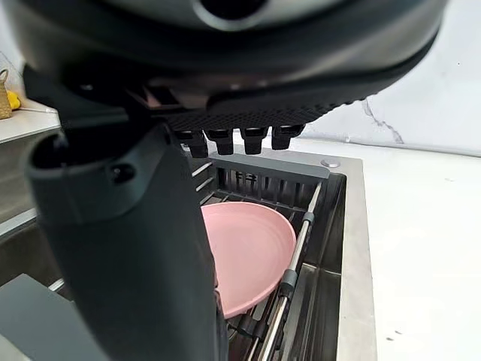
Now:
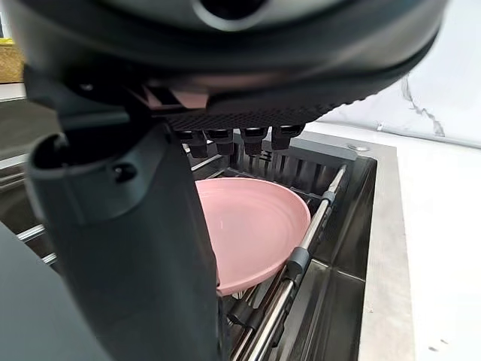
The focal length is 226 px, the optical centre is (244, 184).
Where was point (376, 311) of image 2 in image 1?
[348, 317]
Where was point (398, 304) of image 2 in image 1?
[364, 308]
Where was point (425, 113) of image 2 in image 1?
[384, 125]
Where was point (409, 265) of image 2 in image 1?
[372, 274]
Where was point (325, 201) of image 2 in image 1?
[306, 222]
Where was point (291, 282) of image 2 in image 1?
[285, 298]
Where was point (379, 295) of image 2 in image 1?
[350, 303]
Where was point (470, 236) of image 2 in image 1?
[421, 241]
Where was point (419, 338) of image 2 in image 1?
[380, 332]
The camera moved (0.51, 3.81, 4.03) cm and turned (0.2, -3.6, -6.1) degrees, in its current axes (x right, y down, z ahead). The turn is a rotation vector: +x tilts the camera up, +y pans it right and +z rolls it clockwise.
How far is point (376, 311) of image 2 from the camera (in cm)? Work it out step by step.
Same point in image 1: (348, 317)
Lens distortion: small
Corrected for the turn = (348, 317) rotated by (-0.2, 3.6, 6.1) degrees = (350, 333)
Disparity in x = 350 - 376 = -26 px
Pixels from centre = 350 - 244 = 106 px
Depth = (focal length * move right - pixels from centre * move ahead) / disparity = (226 * 0.51 - 106 * 4.03) / (-26) = (115.26 - 427.18) / (-26) = -311.92 / (-26) = 12.0 cm
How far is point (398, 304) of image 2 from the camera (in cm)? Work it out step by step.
Same point in image 1: (364, 308)
Lens distortion: small
Corrected for the turn = (364, 308) rotated by (-0.2, 3.6, 6.1) degrees = (368, 327)
Disparity in x = 368 - 398 = -30 px
Pixels from centre = 368 - 244 = 124 px
Depth = (focal length * move right - pixels from centre * move ahead) / disparity = (226 * 0.51 - 124 * 4.03) / (-30) = (115.26 - 499.72) / (-30) = -384.46 / (-30) = 12.8 cm
